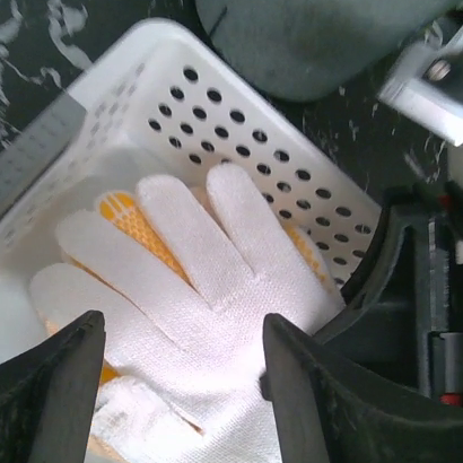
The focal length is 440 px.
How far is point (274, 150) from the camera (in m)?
0.224
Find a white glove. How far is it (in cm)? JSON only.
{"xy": [188, 418], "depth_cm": 21.5}
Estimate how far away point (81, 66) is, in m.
0.268
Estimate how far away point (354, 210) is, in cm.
23.0
